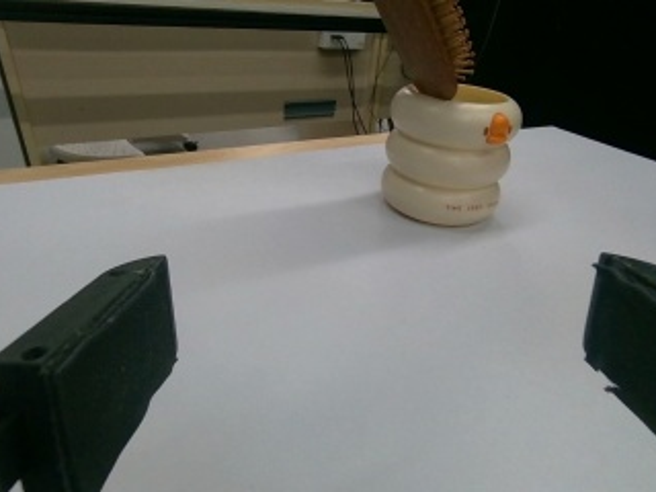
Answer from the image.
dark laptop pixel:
not in frame
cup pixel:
column 449, row 154
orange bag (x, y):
no orange bag in this image
